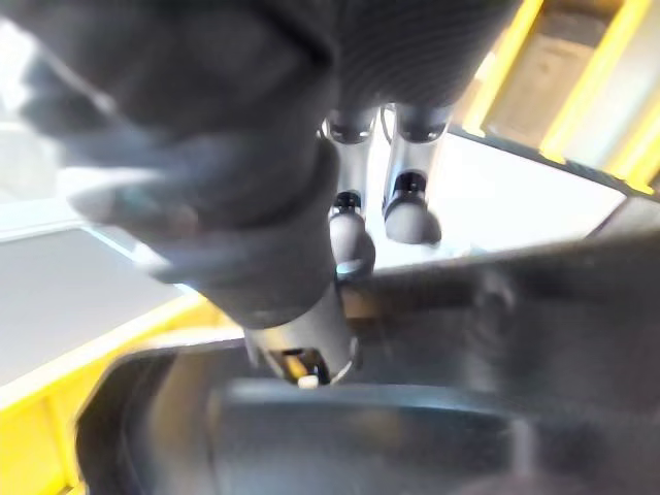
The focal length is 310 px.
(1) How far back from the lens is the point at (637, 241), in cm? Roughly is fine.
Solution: 11 cm
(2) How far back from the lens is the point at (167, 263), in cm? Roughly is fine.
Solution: 6 cm
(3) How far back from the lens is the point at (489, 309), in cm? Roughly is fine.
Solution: 15 cm
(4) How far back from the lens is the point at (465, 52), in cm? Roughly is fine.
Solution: 7 cm
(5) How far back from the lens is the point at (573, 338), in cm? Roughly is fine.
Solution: 14 cm
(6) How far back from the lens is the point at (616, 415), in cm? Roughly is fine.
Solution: 13 cm
